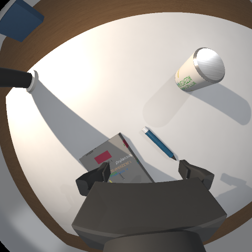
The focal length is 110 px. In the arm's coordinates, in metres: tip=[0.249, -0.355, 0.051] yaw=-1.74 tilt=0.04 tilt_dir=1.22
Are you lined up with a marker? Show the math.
Marker: pixel (158, 142)
Spot straight below the gripper: (144, 143)
Gap right in the image ≈ 0.034 m
Gap up in the image ≈ 0.007 m
Image right, in the arm's axes = (cos(yaw), sin(yaw)) = (cos(-1.74), sin(-1.74)) = (-0.168, -0.986)
Image up, in the arm's axes = (-sin(yaw), cos(yaw)) = (0.986, -0.168)
Move = gap right × image right + gap up × image up = 0.034 × (-0.168, -0.986) + 0.007 × (0.986, -0.168) = (0.001, -0.035) m
Goal = tip + move = (0.249, -0.355) + (0.001, -0.035) = (0.250, -0.390) m
Distance to move = √(0.001² + (-0.035)²) = 0.035 m
Lined up (within 0.02 m)? 0.035 ≥ 0.02, so no
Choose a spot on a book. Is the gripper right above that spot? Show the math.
Book: pixel (117, 162)
Spot straight below the gripper: (144, 143)
Gap right in the image ≈ -0.068 m
Gap up in the image ≈ -0.042 m
Image right, in the arm's axes = (cos(yaw), sin(yaw)) = (cos(-1.74), sin(-1.74)) = (-0.168, -0.986)
Image up, in the arm's axes = (-sin(yaw), cos(yaw)) = (0.986, -0.168)
Move = gap right × image right + gap up × image up = -0.068 × (-0.168, -0.986) + (-0.042) × (0.986, -0.168) = (-0.030, 0.074) m
Goal = tip + move = (0.249, -0.355) + (-0.030, 0.074) = (0.219, -0.281) m
Distance to move = √((-0.030)² + 0.074²) = 0.080 m
Lined up (within 0.02 m)? 0.080 ≥ 0.02, so no
